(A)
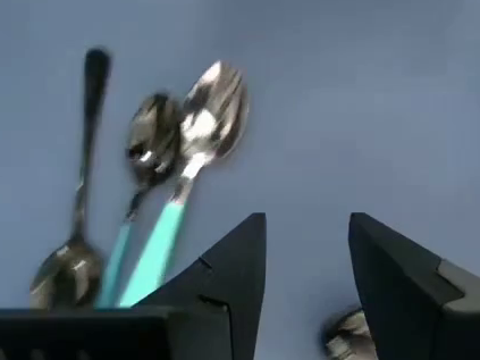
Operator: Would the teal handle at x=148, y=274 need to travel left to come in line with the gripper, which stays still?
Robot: Nope
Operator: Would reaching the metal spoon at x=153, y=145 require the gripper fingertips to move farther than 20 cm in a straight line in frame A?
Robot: Nope
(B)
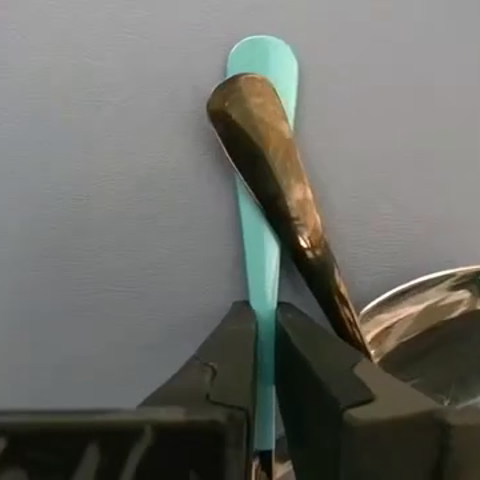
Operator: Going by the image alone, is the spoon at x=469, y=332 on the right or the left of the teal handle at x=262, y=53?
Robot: Right
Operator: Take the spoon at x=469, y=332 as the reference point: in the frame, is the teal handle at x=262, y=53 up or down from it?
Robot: Up
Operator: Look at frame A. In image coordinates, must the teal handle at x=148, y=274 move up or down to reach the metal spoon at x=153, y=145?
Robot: Up
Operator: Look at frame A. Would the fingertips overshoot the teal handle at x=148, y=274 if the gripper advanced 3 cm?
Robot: Nope
